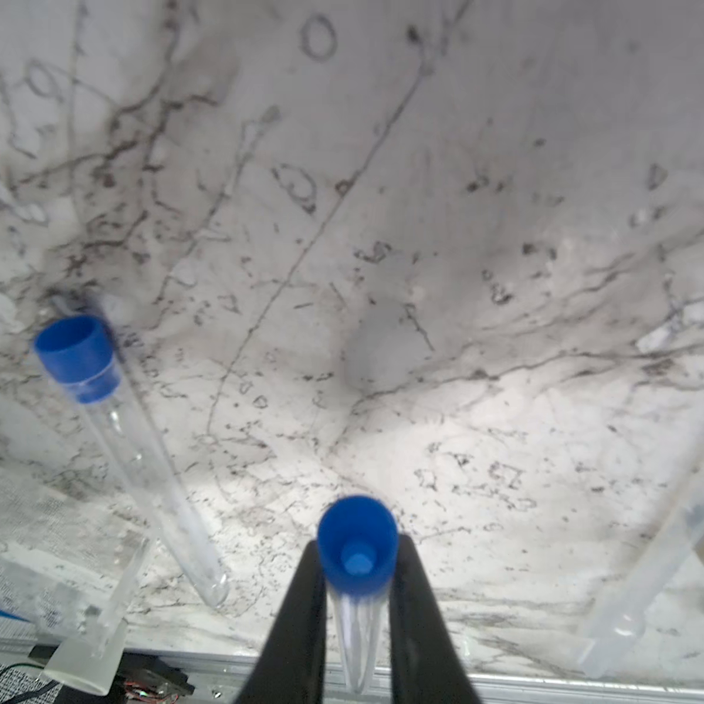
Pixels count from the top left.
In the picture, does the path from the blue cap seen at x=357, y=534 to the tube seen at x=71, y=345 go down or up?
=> Up
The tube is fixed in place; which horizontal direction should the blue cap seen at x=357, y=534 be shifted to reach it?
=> Left
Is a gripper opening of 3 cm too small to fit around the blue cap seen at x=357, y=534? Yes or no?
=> No
